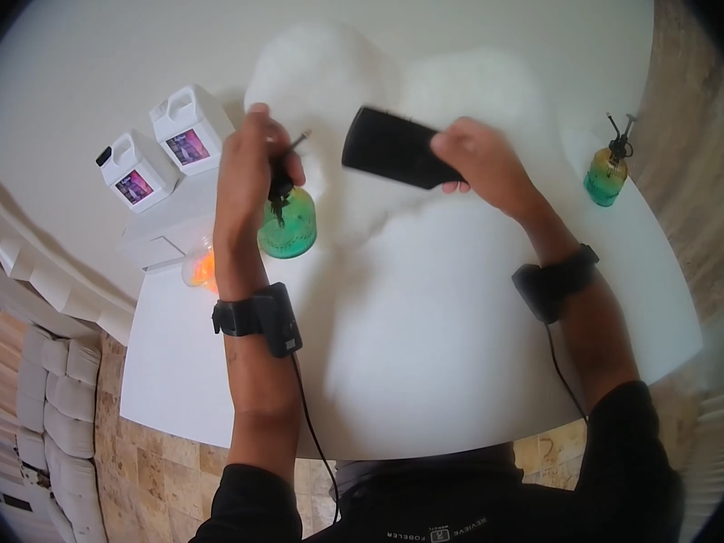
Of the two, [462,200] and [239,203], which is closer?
[239,203]

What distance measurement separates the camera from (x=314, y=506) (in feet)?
2.60

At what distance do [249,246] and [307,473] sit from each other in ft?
3.36

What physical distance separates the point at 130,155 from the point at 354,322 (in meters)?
0.52

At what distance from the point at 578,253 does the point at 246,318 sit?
1.154 feet

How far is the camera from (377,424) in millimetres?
305

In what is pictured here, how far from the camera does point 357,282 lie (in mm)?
404

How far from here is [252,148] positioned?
0.20 m

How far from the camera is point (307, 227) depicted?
31.1 cm

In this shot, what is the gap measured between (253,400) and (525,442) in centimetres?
103.6

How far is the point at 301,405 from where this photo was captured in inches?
10.77

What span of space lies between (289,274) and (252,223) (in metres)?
0.21

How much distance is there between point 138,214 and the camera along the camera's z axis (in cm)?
46.1

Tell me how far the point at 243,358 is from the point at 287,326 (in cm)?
6.3

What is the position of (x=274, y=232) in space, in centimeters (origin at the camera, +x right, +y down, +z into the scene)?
(-10.0, -4.5, 30.4)

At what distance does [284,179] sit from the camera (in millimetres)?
273

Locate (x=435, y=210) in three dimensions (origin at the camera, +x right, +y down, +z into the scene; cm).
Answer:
(12.0, -10.1, 43.6)

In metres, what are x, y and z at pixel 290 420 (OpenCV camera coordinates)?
(-0.078, 0.162, 0.264)

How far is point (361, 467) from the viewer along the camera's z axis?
1.458 feet
